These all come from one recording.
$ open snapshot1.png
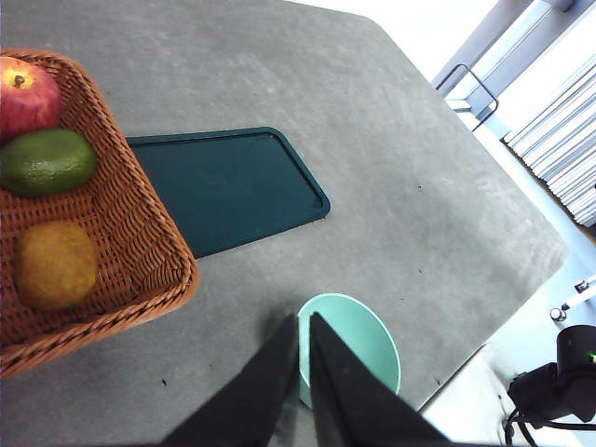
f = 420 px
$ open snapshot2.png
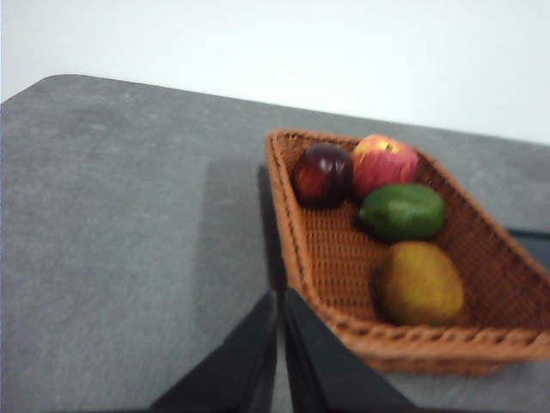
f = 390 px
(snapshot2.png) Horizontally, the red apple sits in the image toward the right.
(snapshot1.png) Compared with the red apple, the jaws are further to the right in the image.
